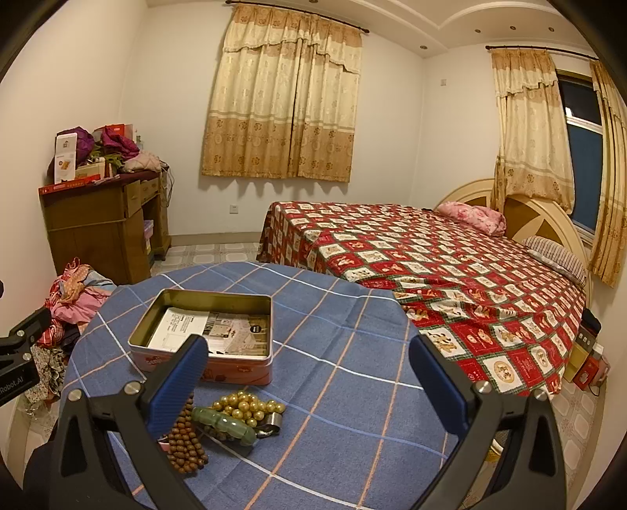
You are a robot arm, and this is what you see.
the blue checked tablecloth at (345,353) vs the spot at (366,429) nearer: The spot at (366,429)
measured depth of the open tin box at (238,335): 14.4 inches
viewer distance to the spot at (176,252): 81.6 inches
3D distance between the open tin box at (238,335) and the blue checked tablecloth at (345,353): 6.7 inches
range to the spot at (274,338): 14.7 inches
